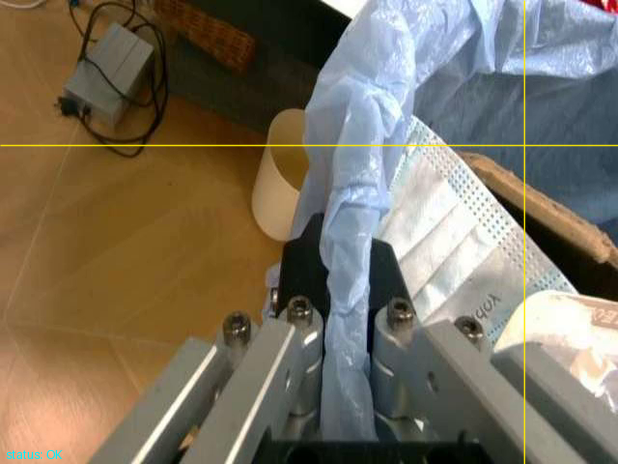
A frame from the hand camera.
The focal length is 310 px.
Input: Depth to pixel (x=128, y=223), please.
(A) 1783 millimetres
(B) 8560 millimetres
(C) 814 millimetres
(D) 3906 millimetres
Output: C
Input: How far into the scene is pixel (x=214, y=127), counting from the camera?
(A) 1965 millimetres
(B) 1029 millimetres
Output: B
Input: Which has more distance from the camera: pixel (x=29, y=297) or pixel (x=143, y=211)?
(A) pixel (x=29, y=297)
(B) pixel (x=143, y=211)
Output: B
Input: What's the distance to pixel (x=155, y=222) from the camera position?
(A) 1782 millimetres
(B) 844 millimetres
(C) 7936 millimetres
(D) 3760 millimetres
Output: B
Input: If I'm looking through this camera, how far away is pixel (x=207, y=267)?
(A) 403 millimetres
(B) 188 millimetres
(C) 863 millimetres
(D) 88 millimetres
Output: C
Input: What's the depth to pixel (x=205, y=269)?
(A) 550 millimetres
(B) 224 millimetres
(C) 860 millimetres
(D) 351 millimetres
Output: C
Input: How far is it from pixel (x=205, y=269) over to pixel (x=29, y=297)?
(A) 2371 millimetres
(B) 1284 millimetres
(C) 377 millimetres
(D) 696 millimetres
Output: C
